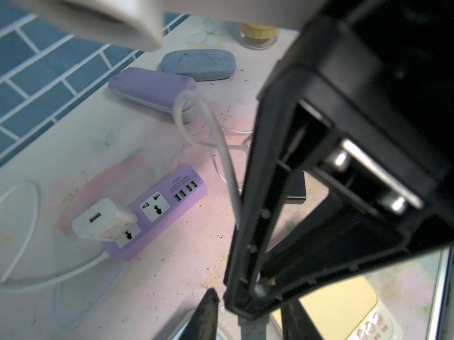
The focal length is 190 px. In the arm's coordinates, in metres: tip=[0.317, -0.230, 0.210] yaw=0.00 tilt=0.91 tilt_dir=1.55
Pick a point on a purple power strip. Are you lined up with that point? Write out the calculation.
Purple power strip: at (159, 212)
Going straight down, the gripper lands at: (245, 282)
Gap right in the picture ≈ -0.126 m
Gap up in the picture ≈ 0.088 m
Picture right, in the arm's axes = (cos(yaw), sin(yaw)) = (cos(0.00), sin(0.00)) = (1.000, 0.000)
Picture up, in the arm's axes = (-sin(yaw), cos(yaw)) = (0.000, 1.000)
Move = gap right × picture right + gap up × picture up = -0.126 × (1.000, 0.000) + 0.088 × (0.000, 1.000) = (-0.126, 0.088) m
New position = tip + move = (0.317, -0.230) + (-0.126, 0.088) = (0.191, -0.142) m
Distance to move = √((-0.126)² + 0.088²) = 0.154 m
Lined up (within 0.02 m)? 0.154 ≥ 0.02, so no
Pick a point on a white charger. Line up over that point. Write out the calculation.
White charger: at (103, 219)
Going straight down, the gripper lands at: (245, 282)
Gap right in the picture ≈ -0.163 m
Gap up in the picture ≈ 0.063 m
Picture right, in the arm's axes = (cos(yaw), sin(yaw)) = (cos(0.00), sin(0.00)) = (1.000, 0.000)
Picture up, in the arm's axes = (-sin(yaw), cos(yaw)) = (0.000, 1.000)
Move = gap right × picture right + gap up × picture up = -0.163 × (1.000, 0.000) + 0.063 × (0.000, 1.000) = (-0.163, 0.063) m
New position = tip + move = (0.317, -0.230) + (-0.163, 0.063) = (0.154, -0.167) m
Distance to move = √((-0.163)² + 0.063²) = 0.175 m
Already lined up (within 0.02 m)? 0.175 ≥ 0.02, so no
